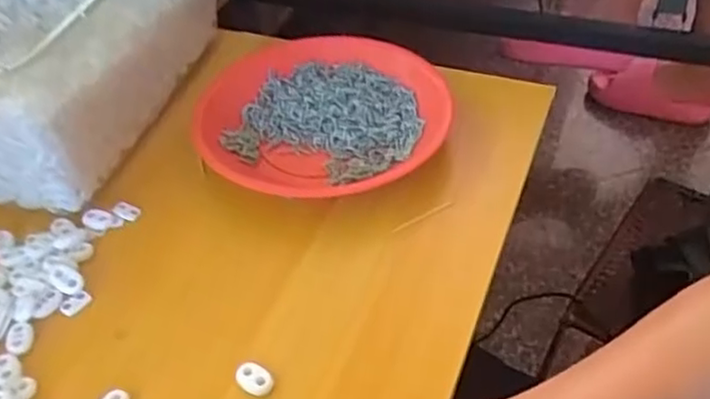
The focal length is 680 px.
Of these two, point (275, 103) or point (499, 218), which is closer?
point (499, 218)

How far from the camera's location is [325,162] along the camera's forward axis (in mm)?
508

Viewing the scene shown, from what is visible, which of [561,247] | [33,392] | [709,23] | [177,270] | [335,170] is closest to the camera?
[33,392]

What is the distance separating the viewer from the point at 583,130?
4.290ft

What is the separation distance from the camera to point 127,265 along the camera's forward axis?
453 millimetres

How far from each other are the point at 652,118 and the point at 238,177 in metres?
1.102

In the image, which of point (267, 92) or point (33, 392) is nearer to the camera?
point (33, 392)

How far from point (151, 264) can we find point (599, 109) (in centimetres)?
112.8

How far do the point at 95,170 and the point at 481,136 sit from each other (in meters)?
0.284

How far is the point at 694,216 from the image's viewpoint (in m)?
0.709

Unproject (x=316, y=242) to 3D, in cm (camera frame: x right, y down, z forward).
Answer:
(-2.5, 2.8, 44.2)

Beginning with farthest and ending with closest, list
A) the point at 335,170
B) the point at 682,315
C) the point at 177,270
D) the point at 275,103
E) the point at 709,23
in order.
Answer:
the point at 709,23
the point at 275,103
the point at 335,170
the point at 177,270
the point at 682,315

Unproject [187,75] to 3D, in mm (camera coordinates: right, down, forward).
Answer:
(-145, -108, 588)

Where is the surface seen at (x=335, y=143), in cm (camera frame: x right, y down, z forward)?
(-1.5, -4.3, 52.0)

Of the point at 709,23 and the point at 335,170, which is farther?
the point at 709,23

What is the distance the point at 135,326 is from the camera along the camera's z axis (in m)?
0.422

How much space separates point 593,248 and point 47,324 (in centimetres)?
90.8

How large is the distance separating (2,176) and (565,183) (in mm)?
973

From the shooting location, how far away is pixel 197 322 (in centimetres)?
42.1

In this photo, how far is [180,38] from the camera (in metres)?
0.554

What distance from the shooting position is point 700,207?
2.340ft

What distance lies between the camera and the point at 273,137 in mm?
531

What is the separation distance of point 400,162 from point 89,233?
0.222 m
